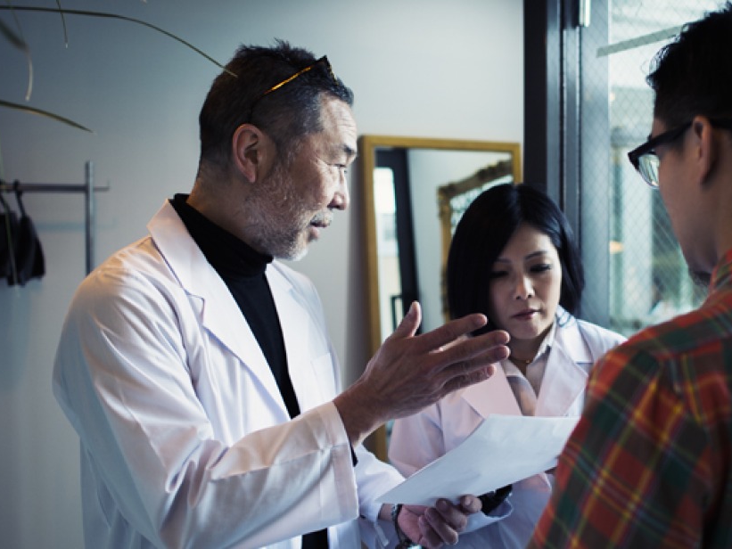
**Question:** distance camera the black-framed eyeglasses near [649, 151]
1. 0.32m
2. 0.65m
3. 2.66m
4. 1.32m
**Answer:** 4

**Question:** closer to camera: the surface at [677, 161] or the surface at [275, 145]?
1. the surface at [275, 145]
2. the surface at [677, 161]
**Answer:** 2

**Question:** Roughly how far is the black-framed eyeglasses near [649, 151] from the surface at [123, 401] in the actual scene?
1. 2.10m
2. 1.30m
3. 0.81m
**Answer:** 3

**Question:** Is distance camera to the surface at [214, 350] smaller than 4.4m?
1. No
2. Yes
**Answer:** 2

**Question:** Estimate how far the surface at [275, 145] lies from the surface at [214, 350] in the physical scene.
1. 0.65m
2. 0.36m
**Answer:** 2

